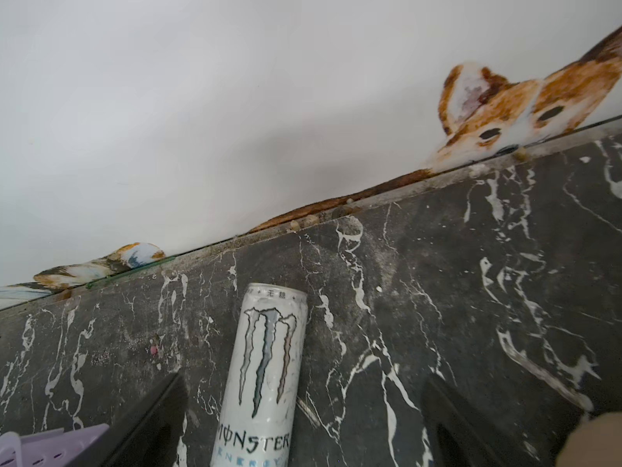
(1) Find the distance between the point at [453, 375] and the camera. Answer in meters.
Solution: 0.206 meters.
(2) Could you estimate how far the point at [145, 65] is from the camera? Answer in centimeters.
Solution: Somewhere near 14.5 centimeters.
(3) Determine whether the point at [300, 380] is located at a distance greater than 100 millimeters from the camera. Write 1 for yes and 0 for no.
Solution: 1
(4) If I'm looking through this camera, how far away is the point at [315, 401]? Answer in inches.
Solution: I'd estimate 8.9 inches.
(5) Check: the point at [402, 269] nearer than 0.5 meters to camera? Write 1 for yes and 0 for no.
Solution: 1
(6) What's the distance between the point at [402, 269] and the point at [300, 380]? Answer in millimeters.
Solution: Straight line: 132 millimeters.
